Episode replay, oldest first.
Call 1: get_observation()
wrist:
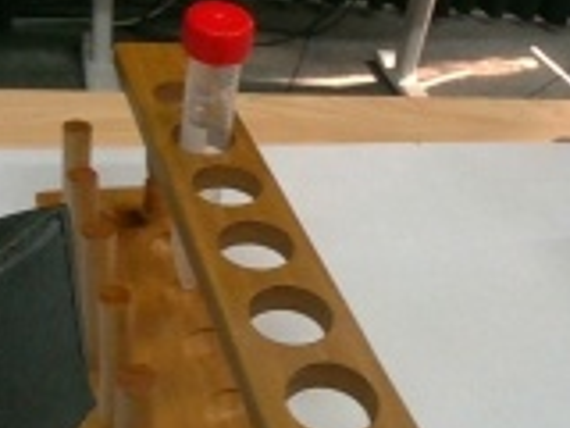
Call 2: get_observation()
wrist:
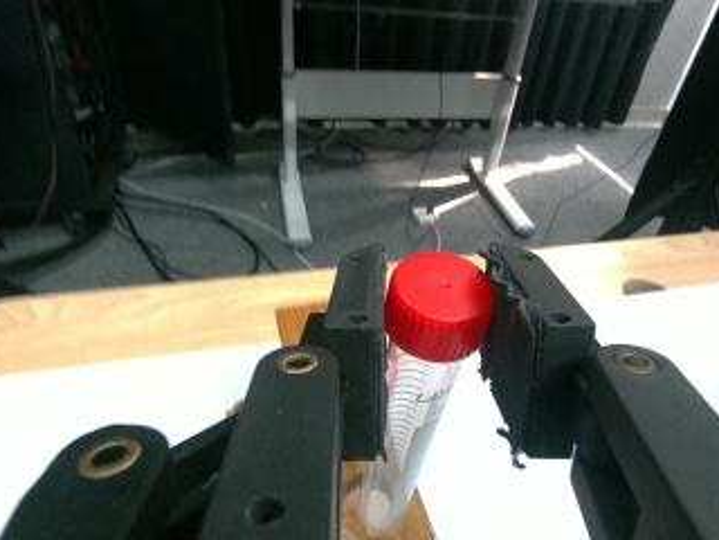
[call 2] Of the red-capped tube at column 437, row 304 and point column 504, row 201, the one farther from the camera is point column 504, row 201.
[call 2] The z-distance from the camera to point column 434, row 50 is 193.2 cm.
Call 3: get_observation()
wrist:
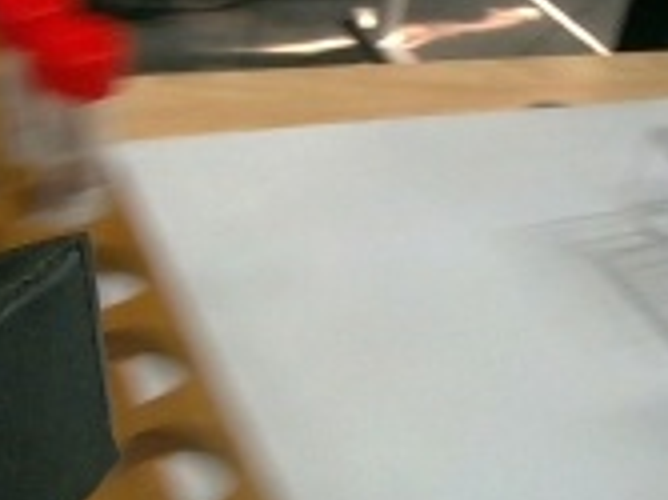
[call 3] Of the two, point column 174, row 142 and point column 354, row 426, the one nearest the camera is point column 354, row 426.
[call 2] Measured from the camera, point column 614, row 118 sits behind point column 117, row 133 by 61.4 cm.
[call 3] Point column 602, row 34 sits 222.7 cm from the camera.
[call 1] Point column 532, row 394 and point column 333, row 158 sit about 18.4 cm from each other.
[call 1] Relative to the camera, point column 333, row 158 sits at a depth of 44.4 cm.
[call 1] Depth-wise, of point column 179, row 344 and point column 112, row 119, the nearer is point column 179, row 344.
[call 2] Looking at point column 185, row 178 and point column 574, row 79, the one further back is point column 574, row 79.
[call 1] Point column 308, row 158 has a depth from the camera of 44.0 cm.
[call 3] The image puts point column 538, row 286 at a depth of 37.0 cm.
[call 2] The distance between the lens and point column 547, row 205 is 173.8 cm.
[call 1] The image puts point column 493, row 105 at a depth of 59.0 cm.
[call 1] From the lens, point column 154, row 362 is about 28.1 cm away.
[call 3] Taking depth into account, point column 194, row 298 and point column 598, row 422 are 15.7 cm apart.
